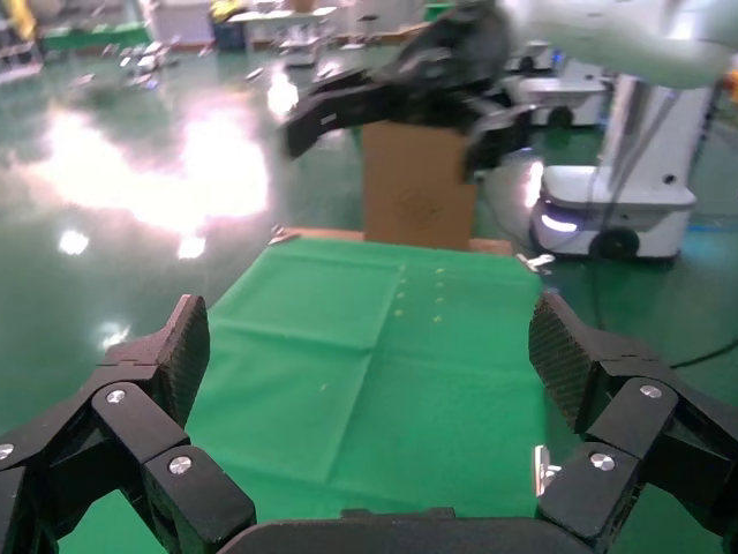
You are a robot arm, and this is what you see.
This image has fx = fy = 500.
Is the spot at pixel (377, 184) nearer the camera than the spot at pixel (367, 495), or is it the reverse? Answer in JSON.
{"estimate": "spot at pixel (367, 495)"}
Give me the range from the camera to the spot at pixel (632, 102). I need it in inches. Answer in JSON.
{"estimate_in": 97.4}
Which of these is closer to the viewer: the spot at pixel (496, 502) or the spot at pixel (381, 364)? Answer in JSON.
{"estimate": "spot at pixel (496, 502)"}
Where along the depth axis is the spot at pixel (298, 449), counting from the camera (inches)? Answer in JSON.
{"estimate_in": 27.7}
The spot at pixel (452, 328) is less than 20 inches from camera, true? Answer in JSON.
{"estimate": false}
